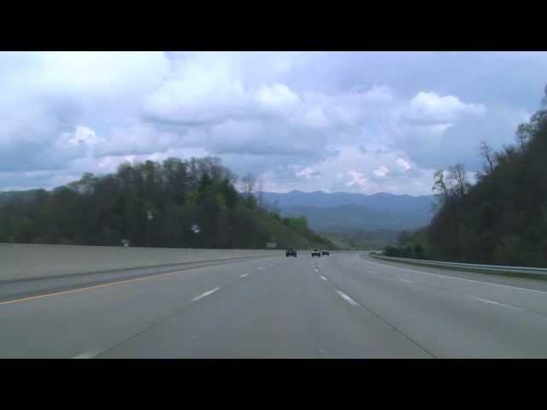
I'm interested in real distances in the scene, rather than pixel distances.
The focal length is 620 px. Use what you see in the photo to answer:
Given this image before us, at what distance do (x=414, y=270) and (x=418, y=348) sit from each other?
3658cm

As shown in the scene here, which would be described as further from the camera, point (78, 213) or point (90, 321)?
point (78, 213)

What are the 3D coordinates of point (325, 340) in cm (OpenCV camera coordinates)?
(94, 246, 1122)

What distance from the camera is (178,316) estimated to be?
14.5 metres

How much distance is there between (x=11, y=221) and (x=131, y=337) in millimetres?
43254

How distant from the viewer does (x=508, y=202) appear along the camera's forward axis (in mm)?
71438

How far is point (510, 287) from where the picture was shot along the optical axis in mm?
27109

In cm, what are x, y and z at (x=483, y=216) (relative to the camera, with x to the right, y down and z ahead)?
(2596, 143, 7631)

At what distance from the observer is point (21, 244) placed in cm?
2348

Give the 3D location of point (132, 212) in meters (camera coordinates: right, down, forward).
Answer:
(-17.14, 0.89, 75.19)

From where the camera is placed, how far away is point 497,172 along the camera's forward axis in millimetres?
77062

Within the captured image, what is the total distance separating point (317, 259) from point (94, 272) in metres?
46.8

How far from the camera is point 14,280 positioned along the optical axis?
2231cm

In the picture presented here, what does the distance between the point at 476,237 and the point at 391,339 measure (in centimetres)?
6863

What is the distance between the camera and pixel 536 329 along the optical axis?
1303cm

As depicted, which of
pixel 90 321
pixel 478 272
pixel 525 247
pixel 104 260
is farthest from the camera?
pixel 525 247

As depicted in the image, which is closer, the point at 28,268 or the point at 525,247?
the point at 28,268

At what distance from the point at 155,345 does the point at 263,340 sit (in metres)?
1.94

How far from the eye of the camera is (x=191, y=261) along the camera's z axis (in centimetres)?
5116

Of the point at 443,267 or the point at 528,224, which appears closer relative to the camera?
the point at 443,267

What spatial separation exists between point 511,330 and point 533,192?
2376 inches

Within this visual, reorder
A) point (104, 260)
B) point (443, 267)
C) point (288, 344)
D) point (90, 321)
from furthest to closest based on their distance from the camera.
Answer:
point (443, 267)
point (104, 260)
point (90, 321)
point (288, 344)

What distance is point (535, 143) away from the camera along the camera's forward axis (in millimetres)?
67625
